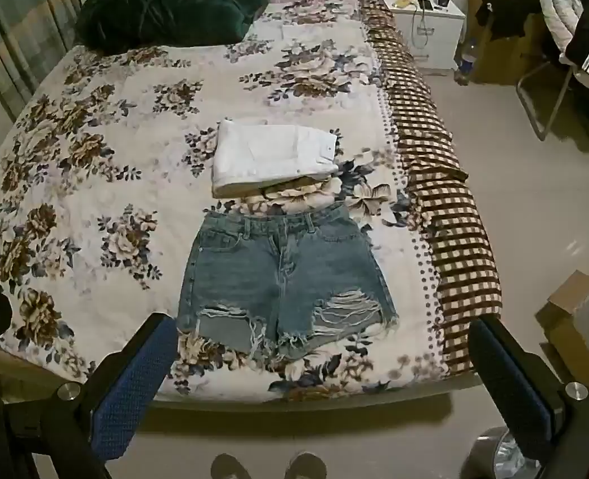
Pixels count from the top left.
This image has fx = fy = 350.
Operator: Where along the depth axis is the folded white garment at pixel <272, 158>, counting from the camera? I need it in inches. Answer in a sentence.
Robot: Along the camera's viewing axis, the folded white garment at pixel <272, 158> is 35.2 inches out.
Operator: When you look at this picture and think about how far things are from the camera, which would you say is nearer, the cardboard box at pixel <587, 324> or the surface at <360, 222>? Answer in a sentence.
Robot: Of the cardboard box at pixel <587, 324> and the surface at <360, 222>, the one in front from the camera's view is the surface at <360, 222>.
Operator: Less than 60 inches between the lens and the surface at <166, 444>? (Y/N)
Robot: Y
Operator: Would you say the surface at <225, 186> lies more than 70 inches from where the camera is? (Y/N)
Robot: N
Operator: how far is the surface at <183, 478> from the folded white garment at pixel <272, 158> in real life
I need it in inches. Answer in a sentence.
Robot: As the crow flies, the folded white garment at pixel <272, 158> to the surface at <183, 478> is 43.0 inches.
Operator: distance the cardboard box at pixel <587, 324> and the surface at <139, 272>
I need it in inches. Answer in a sentence.
Robot: The straight-line distance between the cardboard box at pixel <587, 324> and the surface at <139, 272> is 61.1 inches.
Operator: Taking 60 inches as the threshold, is the surface at <222, 324> beyond it from the camera? (Y/N)
Robot: N
